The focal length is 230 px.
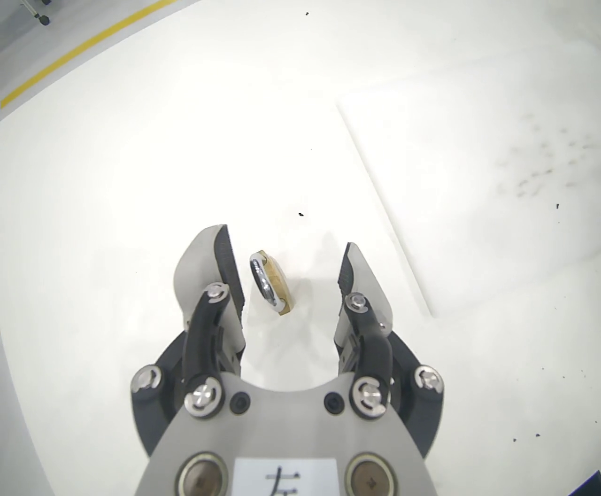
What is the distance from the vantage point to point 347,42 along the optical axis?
0.210 metres

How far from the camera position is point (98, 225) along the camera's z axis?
19.9 cm

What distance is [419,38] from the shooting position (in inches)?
8.07

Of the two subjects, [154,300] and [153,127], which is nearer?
[154,300]

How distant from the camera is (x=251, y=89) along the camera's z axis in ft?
0.686

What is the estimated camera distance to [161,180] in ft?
0.660

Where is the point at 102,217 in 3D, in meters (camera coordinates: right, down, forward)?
(-0.176, -0.029, 0.200)

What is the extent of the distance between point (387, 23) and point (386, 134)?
0.430 ft

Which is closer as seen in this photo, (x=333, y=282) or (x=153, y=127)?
(x=333, y=282)

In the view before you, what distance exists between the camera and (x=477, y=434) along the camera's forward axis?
0.154 m

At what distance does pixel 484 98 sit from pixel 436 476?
1.039ft

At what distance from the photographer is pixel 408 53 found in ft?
0.666

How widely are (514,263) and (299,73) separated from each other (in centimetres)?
24.8

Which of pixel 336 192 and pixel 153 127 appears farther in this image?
pixel 153 127

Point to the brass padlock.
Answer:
(272, 282)

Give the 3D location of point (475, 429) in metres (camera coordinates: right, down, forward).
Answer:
(0.137, 0.136, 0.154)

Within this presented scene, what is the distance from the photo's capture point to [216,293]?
8.2 centimetres

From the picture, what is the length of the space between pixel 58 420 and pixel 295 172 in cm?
30.4
